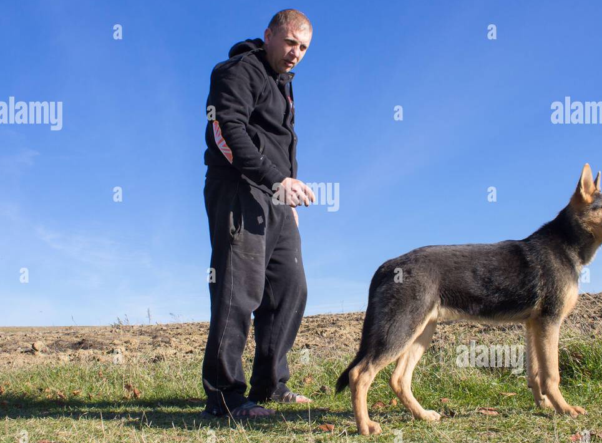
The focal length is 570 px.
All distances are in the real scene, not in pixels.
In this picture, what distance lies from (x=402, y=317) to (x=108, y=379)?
15.0 ft

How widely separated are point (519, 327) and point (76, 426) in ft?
19.5

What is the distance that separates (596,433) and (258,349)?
3.20m

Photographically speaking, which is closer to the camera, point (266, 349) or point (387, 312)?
point (387, 312)

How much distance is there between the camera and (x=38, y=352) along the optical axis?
1004 cm

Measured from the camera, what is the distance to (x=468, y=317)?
4.80m

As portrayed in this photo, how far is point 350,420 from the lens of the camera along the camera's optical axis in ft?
15.9

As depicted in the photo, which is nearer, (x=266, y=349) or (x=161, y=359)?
(x=266, y=349)

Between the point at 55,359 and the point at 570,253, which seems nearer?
the point at 570,253

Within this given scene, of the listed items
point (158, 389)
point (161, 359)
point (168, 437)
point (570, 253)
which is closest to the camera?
point (168, 437)

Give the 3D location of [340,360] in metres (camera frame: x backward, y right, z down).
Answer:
(-7.18, 0.51, 1.76)

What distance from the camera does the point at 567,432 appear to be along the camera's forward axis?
13.2 feet

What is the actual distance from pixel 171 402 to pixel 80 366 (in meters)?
2.26

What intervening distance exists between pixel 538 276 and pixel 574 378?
6.39ft

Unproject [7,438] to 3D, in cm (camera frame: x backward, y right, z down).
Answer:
(-450, -232, 171)

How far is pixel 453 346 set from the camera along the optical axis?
708 centimetres

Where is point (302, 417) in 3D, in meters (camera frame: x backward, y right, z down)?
(-5.07, 0.02, 1.75)

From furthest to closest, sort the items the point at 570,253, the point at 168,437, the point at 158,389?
the point at 158,389
the point at 570,253
the point at 168,437

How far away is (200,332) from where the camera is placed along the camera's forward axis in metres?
11.5

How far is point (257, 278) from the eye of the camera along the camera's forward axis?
5.30m

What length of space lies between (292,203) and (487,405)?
268 centimetres

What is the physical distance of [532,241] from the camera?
5267 mm

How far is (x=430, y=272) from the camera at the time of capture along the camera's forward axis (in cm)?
460
